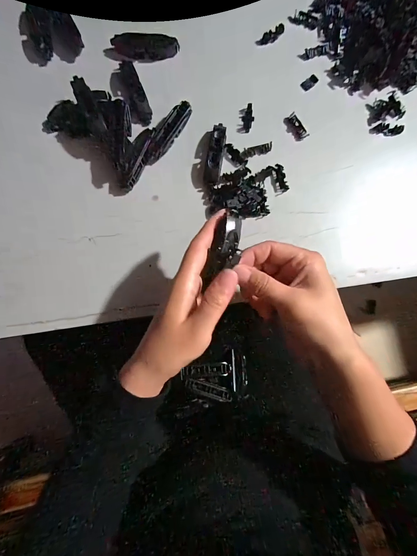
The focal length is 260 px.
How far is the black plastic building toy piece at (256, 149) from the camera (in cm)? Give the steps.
Edges: (240, 155), (272, 147)
Real size ≈ 3.9 cm
Apparent size = √((272 - 240)² + (155 - 147)²) = 33 px
Distance = focal length · real size / apparent size = 260 · 3.9 / 33 = 30.7 cm
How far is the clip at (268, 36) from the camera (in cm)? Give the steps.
Edges: (256, 44), (284, 27)
Real size ≈ 4.3 cm
Apparent size = √((284 - 256)² + (44 - 27)²) = 33 px
Distance = focal length · real size / apparent size = 260 · 4.3 / 33 = 33.9 cm
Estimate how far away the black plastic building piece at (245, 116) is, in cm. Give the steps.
Edges: (248, 103), (245, 133)
Real size ≈ 3.8 cm
Apparent size = √((248 - 245)² + (133 - 103)²) = 30 px
Distance = focal length · real size / apparent size = 260 · 3.8 / 30 = 32.9 cm
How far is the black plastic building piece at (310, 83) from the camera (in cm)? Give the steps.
Edges: (302, 89), (317, 76)
Real size ≈ 2.5 cm
Apparent size = √((317 - 302)² + (89 - 76)²) = 20 px
Distance = focal length · real size / apparent size = 260 · 2.5 / 20 = 32.5 cm
